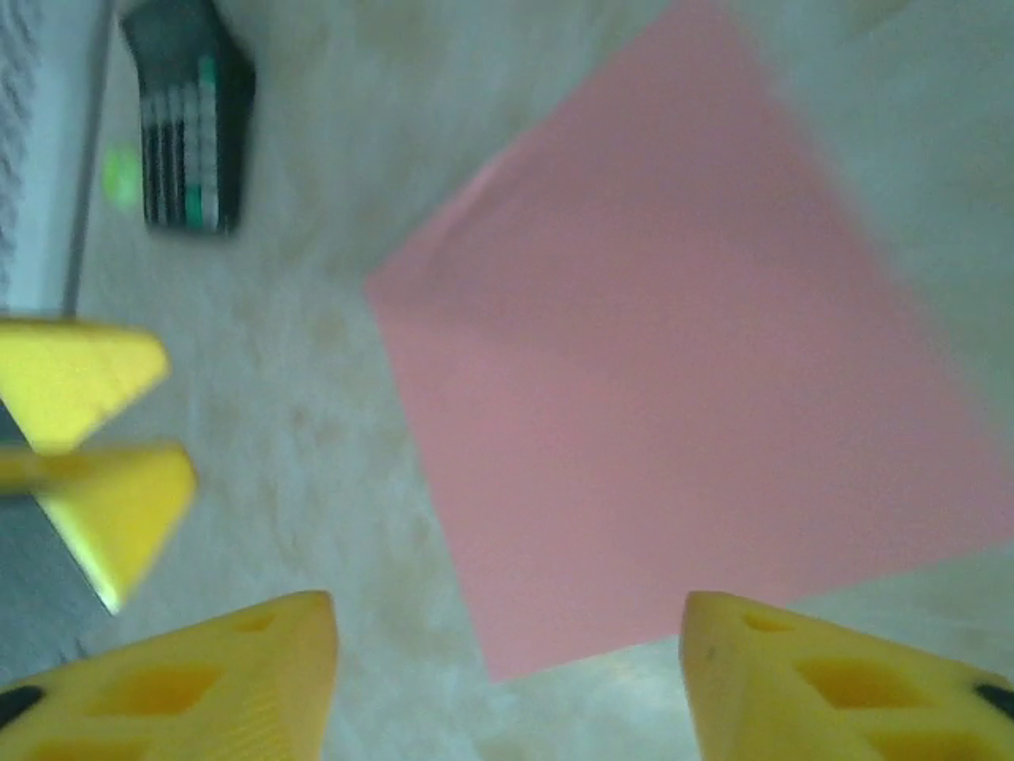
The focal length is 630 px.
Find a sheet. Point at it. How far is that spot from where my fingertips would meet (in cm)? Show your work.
Where the fingertips would meet: pixel (511, 622), depth ≈ 9.3 cm
Sheet: pixel (682, 349), depth ≈ 21.0 cm
Forward = object depth - fingertip depth = 21.0 - 9.3 = 11.7 cm
Right of the fingertips ≈ 5.8 cm
Down from the fingertips ≈ -4.8 cm
Straight-line distance = √(forward² + right² + down²) = √(11.7² + 5.8² + (-4.8)²) = 13.9 cm
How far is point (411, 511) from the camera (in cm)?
28.6
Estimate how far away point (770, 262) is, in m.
0.194
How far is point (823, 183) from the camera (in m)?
0.185
